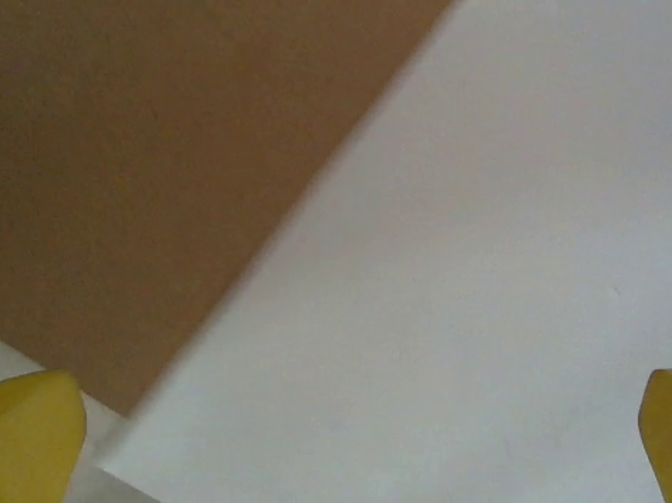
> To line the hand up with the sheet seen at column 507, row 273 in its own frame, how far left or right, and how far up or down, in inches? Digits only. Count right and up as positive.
[2.8, -3.1]
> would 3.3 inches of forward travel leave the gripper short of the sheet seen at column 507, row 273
Yes.
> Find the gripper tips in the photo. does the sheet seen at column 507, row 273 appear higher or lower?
Higher.
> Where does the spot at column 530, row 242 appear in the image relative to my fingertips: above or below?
Above.
